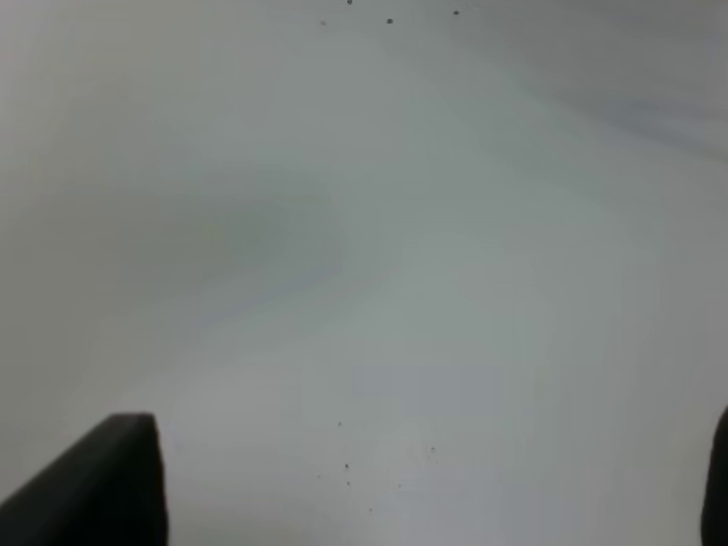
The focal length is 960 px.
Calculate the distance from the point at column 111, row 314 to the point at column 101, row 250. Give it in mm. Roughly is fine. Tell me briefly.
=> 35 mm or so.
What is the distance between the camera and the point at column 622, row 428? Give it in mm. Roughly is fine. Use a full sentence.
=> The camera is 375 mm from the point at column 622, row 428.
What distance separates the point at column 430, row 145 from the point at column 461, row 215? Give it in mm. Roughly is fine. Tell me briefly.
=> About 44 mm, straight-line.
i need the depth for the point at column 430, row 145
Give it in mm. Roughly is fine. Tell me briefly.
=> It's roughly 458 mm from the lens.
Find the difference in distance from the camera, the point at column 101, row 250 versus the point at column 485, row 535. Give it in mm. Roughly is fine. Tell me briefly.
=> Depth difference is 75 mm.
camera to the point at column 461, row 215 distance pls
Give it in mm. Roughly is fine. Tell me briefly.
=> The depth is 435 mm.
